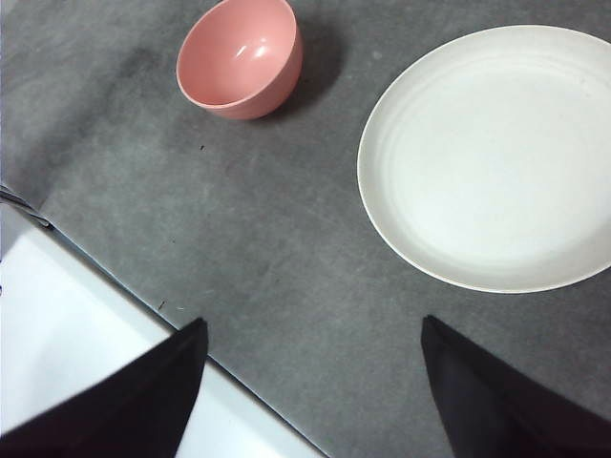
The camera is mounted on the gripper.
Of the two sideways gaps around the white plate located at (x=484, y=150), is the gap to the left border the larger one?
Yes.
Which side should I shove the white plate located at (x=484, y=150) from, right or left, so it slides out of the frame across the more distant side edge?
Right.
